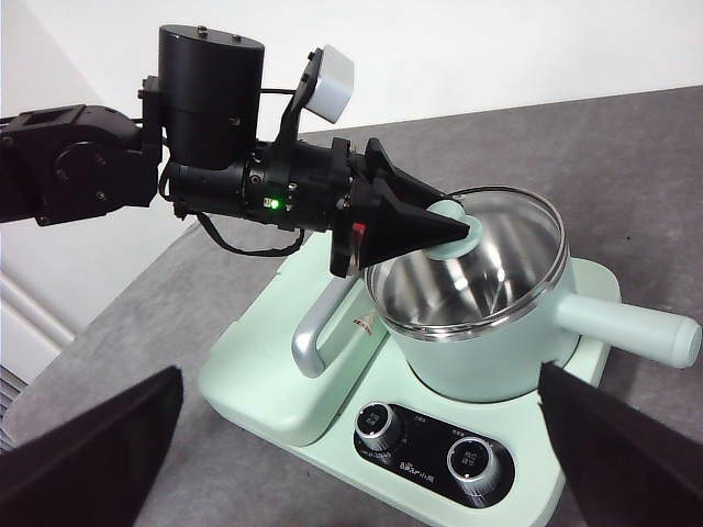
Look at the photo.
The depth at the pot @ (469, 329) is 337 millimeters.
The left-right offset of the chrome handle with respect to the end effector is 47 millimeters to the left.
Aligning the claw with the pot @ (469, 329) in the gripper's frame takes 74 millimeters to the right and 93 millimeters down.
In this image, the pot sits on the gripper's right.
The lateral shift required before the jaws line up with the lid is 106 millimeters to the right.
